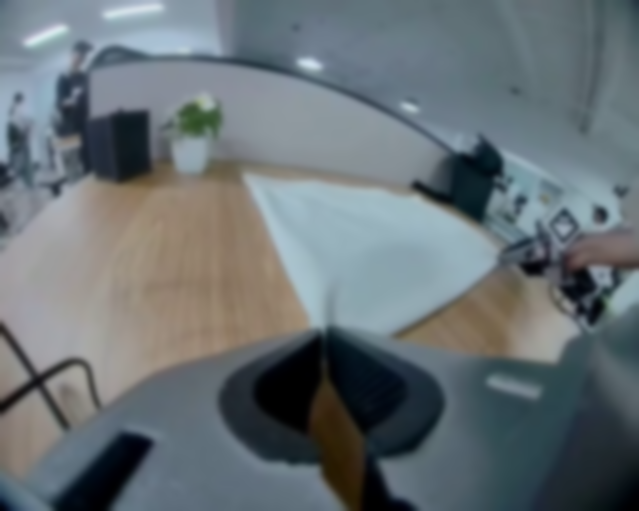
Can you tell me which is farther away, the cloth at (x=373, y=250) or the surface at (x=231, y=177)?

The surface at (x=231, y=177).

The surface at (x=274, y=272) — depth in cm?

15.3 centimeters.

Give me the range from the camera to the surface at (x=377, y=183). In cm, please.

56.6 centimeters.

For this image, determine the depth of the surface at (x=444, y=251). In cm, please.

26.2 centimeters.

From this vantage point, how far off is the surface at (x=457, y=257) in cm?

25.9 centimeters.

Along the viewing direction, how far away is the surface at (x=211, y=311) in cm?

10.9 centimeters.

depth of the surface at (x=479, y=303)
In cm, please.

18.3 centimeters.

